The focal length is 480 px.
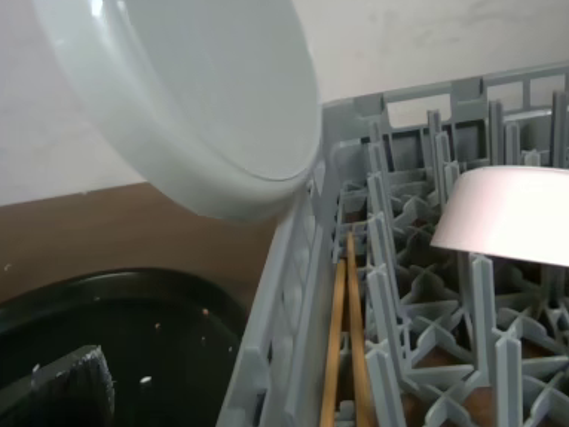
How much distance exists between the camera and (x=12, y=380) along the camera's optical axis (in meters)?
0.395

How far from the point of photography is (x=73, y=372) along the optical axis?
0.295 feet

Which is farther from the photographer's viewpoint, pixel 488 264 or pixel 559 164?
pixel 559 164

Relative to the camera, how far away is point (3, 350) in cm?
43.2

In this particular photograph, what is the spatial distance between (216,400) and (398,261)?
0.166 meters

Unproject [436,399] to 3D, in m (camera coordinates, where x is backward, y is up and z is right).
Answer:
(-0.263, -0.103, 0.084)

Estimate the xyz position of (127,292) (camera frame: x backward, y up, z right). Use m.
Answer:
(-0.448, -0.070, -0.138)

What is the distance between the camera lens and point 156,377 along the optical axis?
0.356 meters

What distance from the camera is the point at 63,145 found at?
68.3 centimetres

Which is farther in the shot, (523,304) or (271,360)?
(523,304)

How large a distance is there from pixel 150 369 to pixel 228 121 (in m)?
0.206

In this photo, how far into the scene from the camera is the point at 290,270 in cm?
27.4

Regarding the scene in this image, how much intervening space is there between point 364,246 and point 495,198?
0.551ft

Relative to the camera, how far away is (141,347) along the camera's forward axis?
38.7cm

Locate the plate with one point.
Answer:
[177,64]

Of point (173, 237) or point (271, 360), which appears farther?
point (173, 237)

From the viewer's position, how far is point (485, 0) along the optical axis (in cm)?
51.9

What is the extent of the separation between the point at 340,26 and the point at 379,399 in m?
0.456
